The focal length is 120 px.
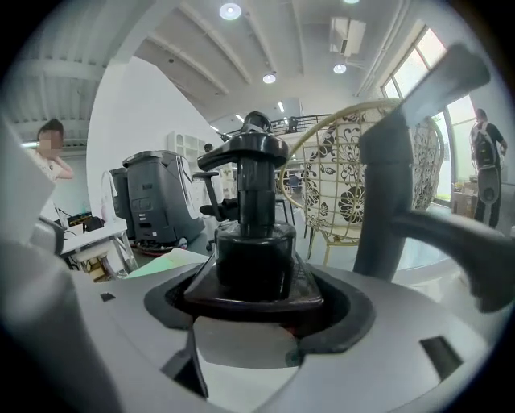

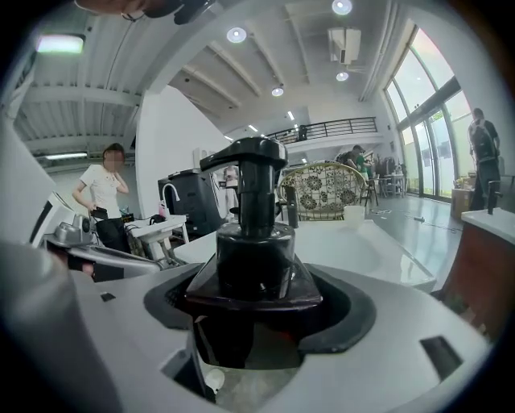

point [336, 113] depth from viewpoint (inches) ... 164
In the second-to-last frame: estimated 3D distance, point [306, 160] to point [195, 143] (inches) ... 125
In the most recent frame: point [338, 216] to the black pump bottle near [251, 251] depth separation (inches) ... 21
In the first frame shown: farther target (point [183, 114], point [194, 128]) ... point [194, 128]
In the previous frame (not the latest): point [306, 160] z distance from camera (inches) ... 10
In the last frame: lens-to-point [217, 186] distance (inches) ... 77
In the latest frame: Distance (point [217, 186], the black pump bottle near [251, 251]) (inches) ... 79
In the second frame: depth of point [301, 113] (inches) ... 188
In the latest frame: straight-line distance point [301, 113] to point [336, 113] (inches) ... 64
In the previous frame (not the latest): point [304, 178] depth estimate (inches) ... 11
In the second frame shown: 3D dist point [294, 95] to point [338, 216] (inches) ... 256
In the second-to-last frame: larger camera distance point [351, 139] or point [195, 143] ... point [195, 143]
